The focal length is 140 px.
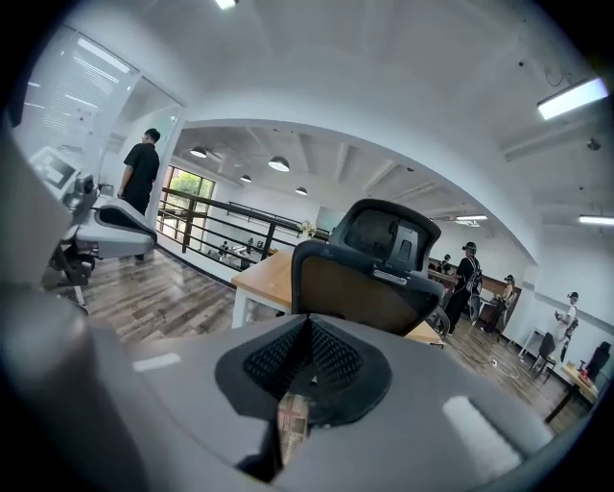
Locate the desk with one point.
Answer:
[265,273]

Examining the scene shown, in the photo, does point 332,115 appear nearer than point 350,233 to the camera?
No

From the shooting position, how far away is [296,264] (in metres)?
0.423

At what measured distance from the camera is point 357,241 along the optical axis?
1.321 feet

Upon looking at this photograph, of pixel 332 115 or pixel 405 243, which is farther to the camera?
pixel 332 115

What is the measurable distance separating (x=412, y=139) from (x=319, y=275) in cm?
215.6

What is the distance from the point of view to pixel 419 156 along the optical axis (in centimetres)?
141.0

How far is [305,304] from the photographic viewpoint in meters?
0.481

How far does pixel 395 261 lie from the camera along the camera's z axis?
31.8 centimetres

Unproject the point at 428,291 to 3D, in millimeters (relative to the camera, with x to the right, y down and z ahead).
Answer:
(343, 136, 336)

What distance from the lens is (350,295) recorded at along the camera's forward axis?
0.424 metres

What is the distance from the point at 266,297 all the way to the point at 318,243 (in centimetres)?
32.9

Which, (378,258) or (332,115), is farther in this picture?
(332,115)

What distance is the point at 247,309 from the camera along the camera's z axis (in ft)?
1.909

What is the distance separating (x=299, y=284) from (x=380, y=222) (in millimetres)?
305

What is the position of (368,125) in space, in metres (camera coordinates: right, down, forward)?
(0.730, -1.458, 1.400)

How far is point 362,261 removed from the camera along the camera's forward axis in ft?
1.162

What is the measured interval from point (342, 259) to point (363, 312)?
22.8cm
